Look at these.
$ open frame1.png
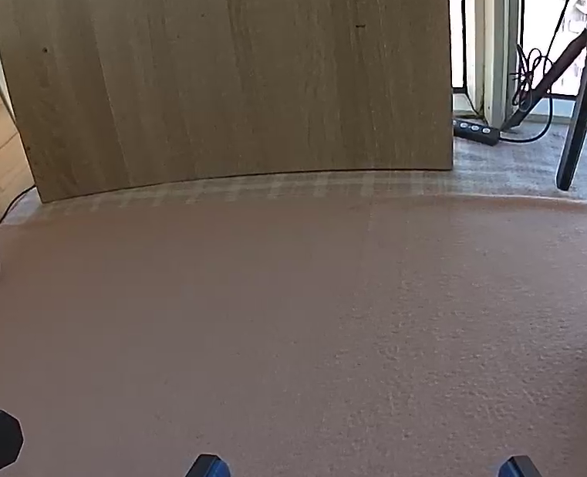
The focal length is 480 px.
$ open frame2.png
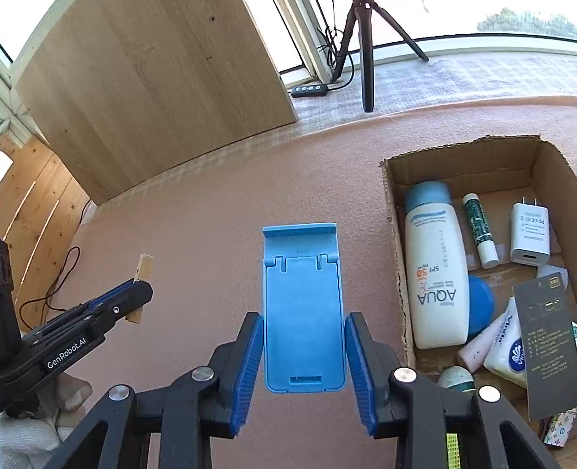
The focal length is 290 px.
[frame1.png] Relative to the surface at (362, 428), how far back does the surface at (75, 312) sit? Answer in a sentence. The surface at (75, 312) sits 151 millimetres further back.
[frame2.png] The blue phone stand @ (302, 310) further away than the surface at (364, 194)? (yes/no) No
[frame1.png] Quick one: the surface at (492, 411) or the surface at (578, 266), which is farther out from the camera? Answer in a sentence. The surface at (578, 266) is the more distant one.
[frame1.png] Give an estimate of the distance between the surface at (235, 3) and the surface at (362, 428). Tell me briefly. Straight line: 413 millimetres.
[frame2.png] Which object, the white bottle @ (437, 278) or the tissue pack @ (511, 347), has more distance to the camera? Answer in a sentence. It's the white bottle.
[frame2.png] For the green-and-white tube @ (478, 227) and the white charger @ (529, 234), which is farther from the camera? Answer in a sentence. The farther one is the green-and-white tube.
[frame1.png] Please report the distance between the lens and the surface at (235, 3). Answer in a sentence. The surface at (235, 3) sits about 447 millimetres away.
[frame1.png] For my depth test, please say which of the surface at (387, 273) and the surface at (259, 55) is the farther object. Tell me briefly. Probably the surface at (259, 55).
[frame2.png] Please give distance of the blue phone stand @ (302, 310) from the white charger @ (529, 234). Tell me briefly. About 197 millimetres.
